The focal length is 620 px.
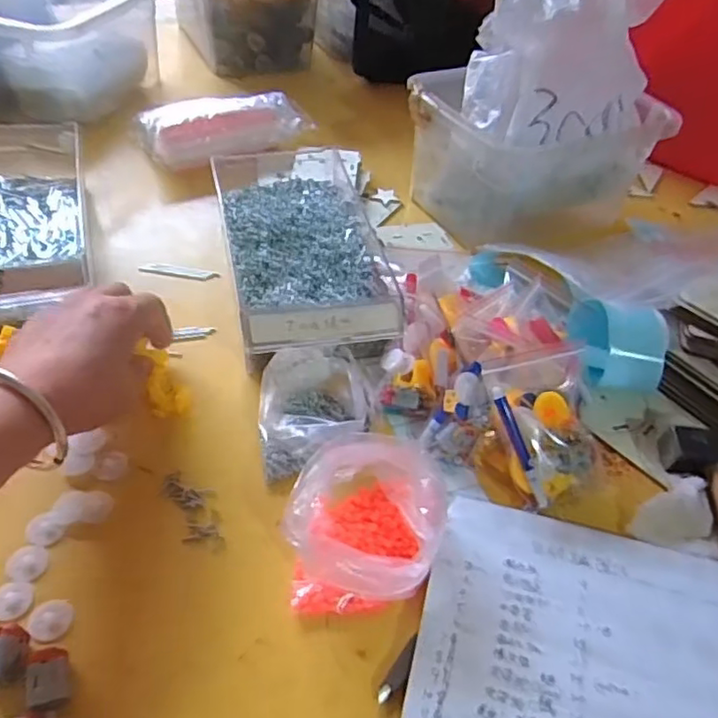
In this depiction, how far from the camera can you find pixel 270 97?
72.8 cm

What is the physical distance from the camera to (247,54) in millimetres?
872

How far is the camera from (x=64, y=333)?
0.365 metres

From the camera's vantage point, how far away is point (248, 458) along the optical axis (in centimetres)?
42.9

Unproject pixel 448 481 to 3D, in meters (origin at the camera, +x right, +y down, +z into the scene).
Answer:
(0.062, 0.085, 0.428)

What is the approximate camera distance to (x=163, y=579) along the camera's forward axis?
1.191 ft

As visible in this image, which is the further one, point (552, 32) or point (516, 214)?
point (516, 214)

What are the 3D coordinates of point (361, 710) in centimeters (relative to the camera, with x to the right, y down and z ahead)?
(0.1, 18.5, 32.5)

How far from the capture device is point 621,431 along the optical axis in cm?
48.1

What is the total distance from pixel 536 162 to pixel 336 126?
1.146ft

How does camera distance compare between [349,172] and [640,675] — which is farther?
[349,172]

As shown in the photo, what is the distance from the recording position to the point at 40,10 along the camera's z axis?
31.19 inches

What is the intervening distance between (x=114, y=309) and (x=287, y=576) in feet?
0.646

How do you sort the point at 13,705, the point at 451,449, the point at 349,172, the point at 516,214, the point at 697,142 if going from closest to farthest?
1. the point at 13,705
2. the point at 451,449
3. the point at 516,214
4. the point at 349,172
5. the point at 697,142

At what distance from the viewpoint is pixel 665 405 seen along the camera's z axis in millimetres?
490

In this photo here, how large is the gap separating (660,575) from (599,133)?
1.278ft

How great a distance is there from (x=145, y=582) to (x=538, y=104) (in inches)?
19.67

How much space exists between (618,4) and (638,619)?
484mm

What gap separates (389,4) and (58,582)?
2.738 ft

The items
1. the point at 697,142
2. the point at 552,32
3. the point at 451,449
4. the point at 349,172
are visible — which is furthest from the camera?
the point at 697,142

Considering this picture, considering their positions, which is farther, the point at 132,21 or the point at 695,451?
the point at 132,21

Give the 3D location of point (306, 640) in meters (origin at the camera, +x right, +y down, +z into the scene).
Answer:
(-0.030, 0.160, 0.350)

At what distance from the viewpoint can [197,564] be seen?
372mm
